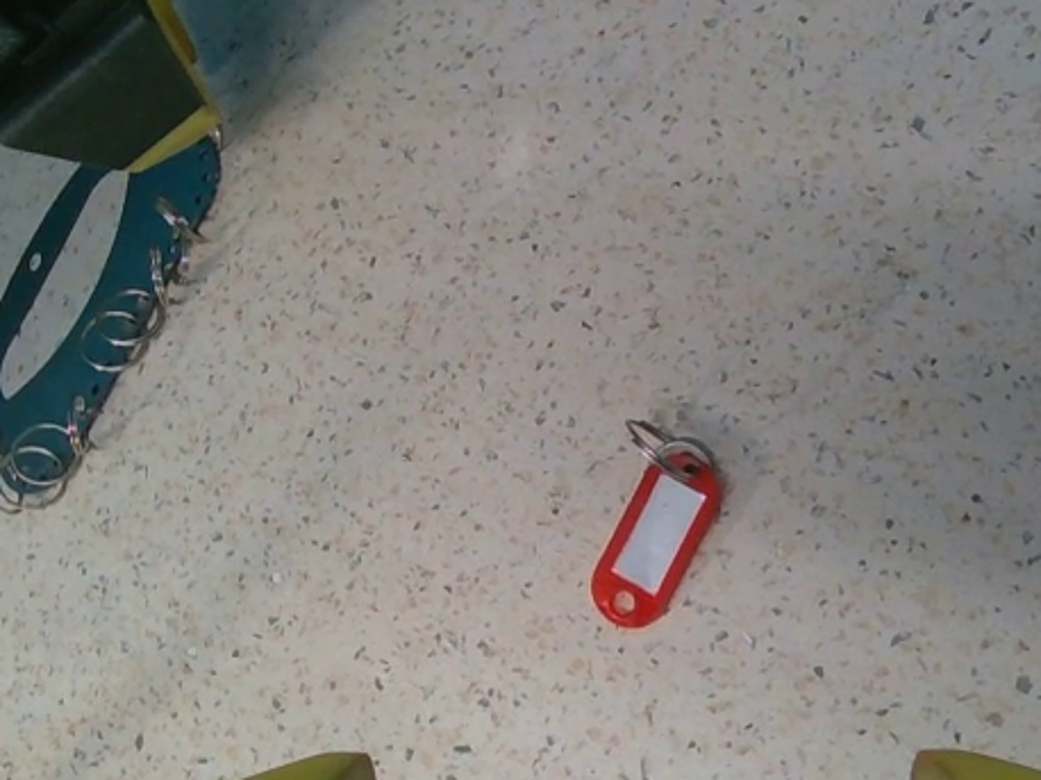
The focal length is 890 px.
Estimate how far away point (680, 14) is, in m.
0.266
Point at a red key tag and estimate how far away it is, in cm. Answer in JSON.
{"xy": [673, 508], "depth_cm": 23.8}
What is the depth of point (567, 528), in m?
0.251
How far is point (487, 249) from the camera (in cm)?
27.7
